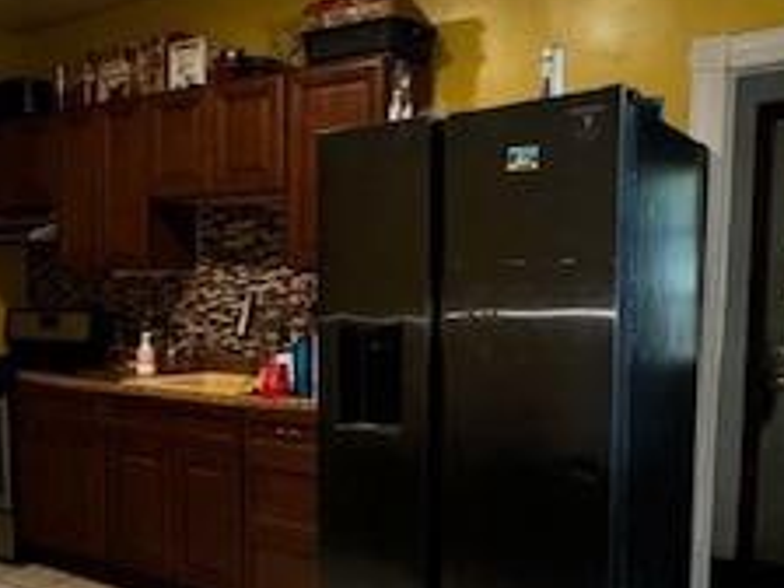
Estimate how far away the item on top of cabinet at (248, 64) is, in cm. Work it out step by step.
Edge pixels: (210, 66), (285, 61)
Physical size ≈ 31.9 cm
Size in the image = √((285 - 210)² + (66 - 61)²) = 75 px
Focal length ≈ 890 px
Depth = focal length × physical size / size in the image = 890 × 31.9 / 75 = 378.5 cm
